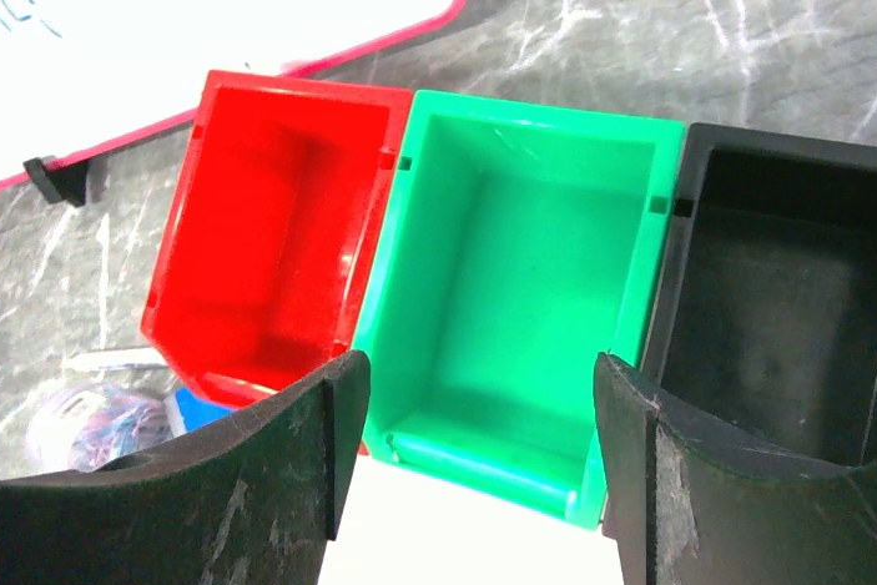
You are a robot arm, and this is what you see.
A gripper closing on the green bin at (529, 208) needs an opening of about 119 mm.
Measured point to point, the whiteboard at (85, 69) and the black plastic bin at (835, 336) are 446 mm apart.
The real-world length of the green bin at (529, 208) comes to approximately 178 mm.
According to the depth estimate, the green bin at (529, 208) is 306 mm from the camera.
